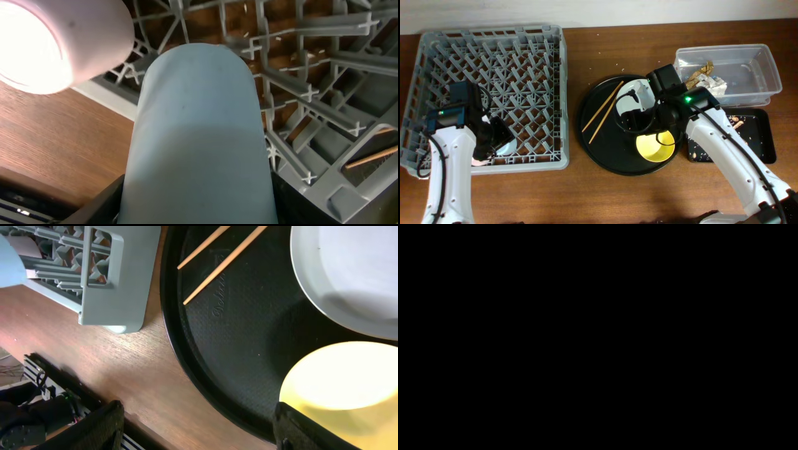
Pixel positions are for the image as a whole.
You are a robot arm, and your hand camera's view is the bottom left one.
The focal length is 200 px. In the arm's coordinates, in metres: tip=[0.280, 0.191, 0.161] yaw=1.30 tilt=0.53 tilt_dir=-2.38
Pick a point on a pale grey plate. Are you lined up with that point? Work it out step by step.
Pale grey plate: at (354, 276)
Where the gripper would land: (260, 345)
Gap right in the image: about 0.085 m
Gap up in the image: about 0.076 m
Image right, in the arm's axes = (cos(yaw), sin(yaw)) = (cos(1.30), sin(1.30)) = (0.267, 0.964)
Image up, in the arm's axes = (-sin(yaw), cos(yaw)) = (-0.964, 0.267)
Move = gap right * image right + gap up * image up = 0.085 * (0.267, 0.964) + 0.076 * (-0.964, 0.267) = (-0.051, 0.102) m
New position = tip + move = (0.280, 0.191) + (-0.051, 0.102) = (0.229, 0.293) m
Distance to move = sqrt((-0.051)^2 + 0.102^2) = 0.114 m
Lined up (within 0.02 m)? 0.114 >= 0.02, so no
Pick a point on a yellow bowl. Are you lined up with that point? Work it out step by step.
Yellow bowl: at (348, 388)
Where the gripper would land: (260, 345)
Gap right in the image: about 0.091 m
Gap up in the image: about -0.035 m
Image right, in the arm's axes = (cos(yaw), sin(yaw)) = (cos(1.30), sin(1.30)) = (0.267, 0.964)
Image up, in the arm's axes = (-sin(yaw), cos(yaw)) = (-0.964, 0.267)
Move = gap right * image right + gap up * image up = 0.091 * (0.267, 0.964) + (-0.035) * (-0.964, 0.267) = (0.058, 0.078) m
New position = tip + move = (0.280, 0.191) + (0.058, 0.078) = (0.338, 0.269) m
Distance to move = sqrt(0.058^2 + 0.078^2) = 0.097 m
Lined up (within 0.02 m)? 0.097 >= 0.02, so no
